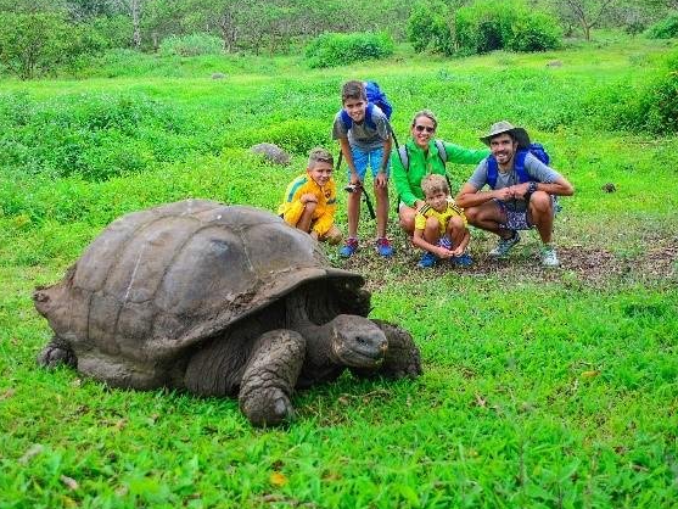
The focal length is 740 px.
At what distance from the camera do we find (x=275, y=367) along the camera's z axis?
147 inches

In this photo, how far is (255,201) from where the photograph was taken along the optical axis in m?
9.26

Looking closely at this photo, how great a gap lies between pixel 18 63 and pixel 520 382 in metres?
34.0

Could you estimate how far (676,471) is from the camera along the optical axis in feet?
7.91

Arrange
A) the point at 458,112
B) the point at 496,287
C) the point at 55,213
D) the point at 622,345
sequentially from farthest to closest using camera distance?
1. the point at 458,112
2. the point at 55,213
3. the point at 496,287
4. the point at 622,345

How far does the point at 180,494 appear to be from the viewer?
3118mm

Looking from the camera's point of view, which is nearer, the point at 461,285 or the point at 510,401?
the point at 510,401

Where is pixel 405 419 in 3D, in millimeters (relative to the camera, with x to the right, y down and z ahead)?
(351, 866, 3900)

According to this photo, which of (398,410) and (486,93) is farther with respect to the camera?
(486,93)

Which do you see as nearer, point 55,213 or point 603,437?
point 603,437

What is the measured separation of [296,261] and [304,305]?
0.26m

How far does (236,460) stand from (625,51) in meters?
33.0

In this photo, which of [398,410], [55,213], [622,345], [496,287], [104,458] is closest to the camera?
[104,458]

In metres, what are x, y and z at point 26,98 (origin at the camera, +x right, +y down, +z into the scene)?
(-6.29, -3.14, 14.75)

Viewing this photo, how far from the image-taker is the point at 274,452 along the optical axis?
348cm

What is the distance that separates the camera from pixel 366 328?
3.88 metres

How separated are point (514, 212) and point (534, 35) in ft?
104

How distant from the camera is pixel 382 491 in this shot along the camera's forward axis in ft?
10.3

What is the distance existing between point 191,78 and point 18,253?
24.2 meters

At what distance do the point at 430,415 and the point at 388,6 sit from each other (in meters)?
52.9

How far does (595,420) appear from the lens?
3915 mm

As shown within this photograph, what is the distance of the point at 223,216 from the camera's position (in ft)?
14.4

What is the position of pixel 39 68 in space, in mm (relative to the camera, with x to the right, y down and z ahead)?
(-13658, -8467, 33492)
